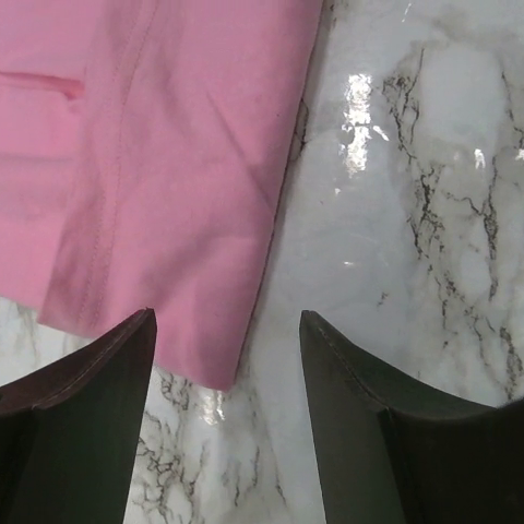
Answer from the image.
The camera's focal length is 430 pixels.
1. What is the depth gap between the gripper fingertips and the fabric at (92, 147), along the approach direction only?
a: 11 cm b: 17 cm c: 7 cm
c
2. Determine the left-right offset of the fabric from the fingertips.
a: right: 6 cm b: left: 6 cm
b
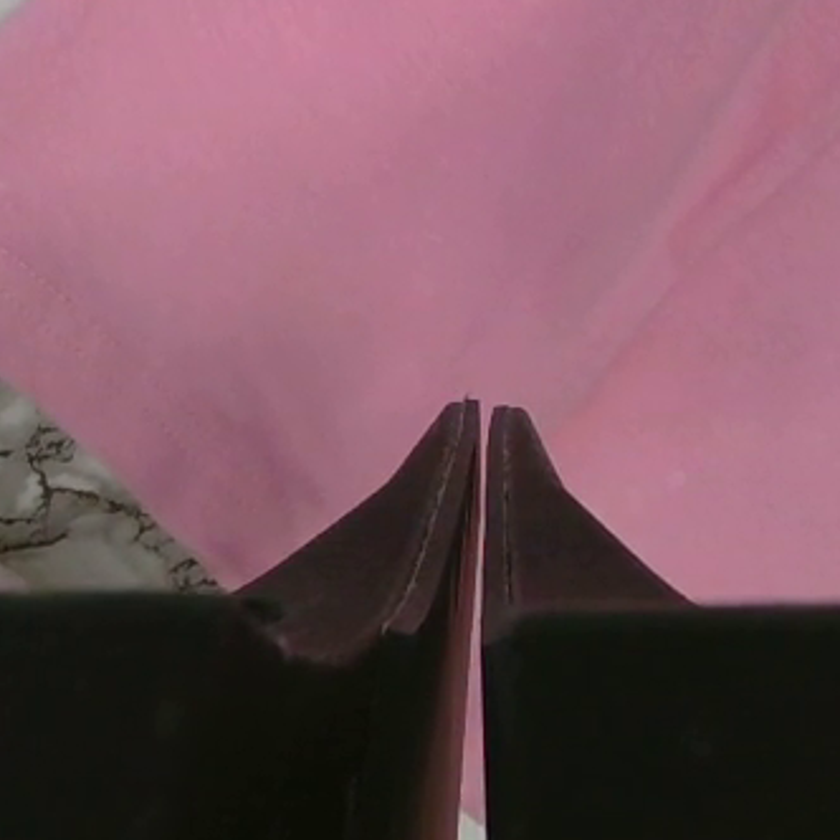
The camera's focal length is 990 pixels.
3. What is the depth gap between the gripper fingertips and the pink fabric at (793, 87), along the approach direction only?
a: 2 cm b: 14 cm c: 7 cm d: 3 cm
c
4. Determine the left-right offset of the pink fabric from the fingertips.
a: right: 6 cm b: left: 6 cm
a
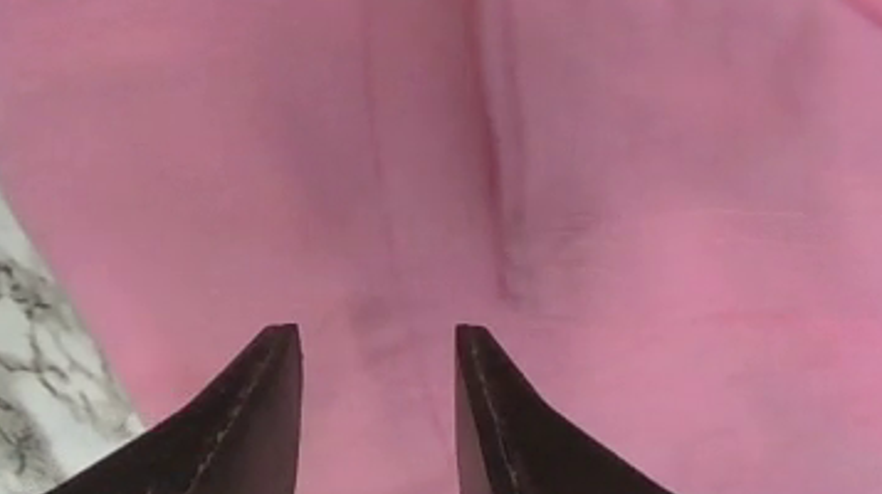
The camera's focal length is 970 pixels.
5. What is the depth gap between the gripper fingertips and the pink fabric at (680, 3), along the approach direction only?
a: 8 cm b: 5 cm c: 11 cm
b
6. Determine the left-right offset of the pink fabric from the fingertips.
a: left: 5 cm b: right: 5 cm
b
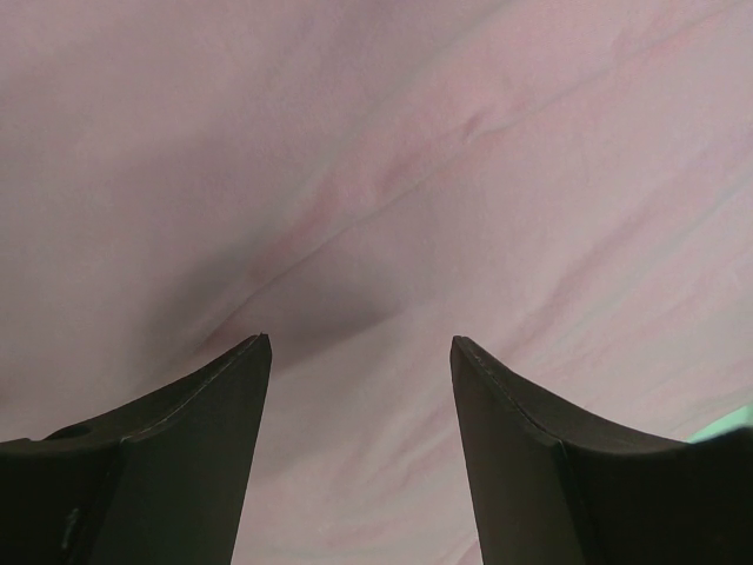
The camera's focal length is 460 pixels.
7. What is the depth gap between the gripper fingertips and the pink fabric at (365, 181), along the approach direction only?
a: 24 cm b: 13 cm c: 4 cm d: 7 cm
c
